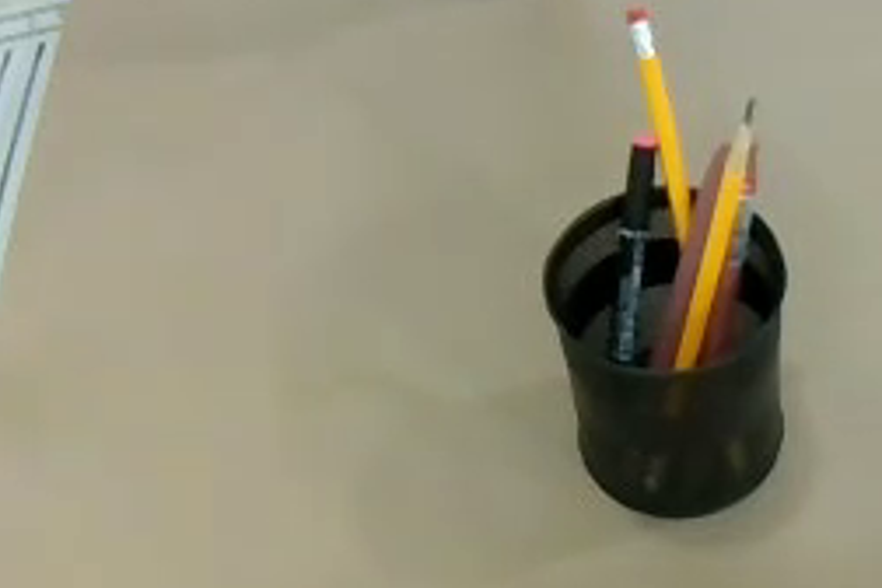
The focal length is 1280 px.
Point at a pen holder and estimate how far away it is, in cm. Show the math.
Position in the image: (680, 446)
Edge pixels: (665, 194), (665, 516)
Size in pixels = 516 − 194 = 322 px
Real size ≈ 12.1 cm
Depth = focal length × real size ÷ size in pixels = 1280 × 12.1 ÷ 322 = 48.1 cm
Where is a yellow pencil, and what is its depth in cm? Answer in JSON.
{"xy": [680, 194], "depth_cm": 44.1}
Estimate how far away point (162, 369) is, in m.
0.553
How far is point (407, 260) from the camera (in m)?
0.579
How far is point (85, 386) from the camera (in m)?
0.550
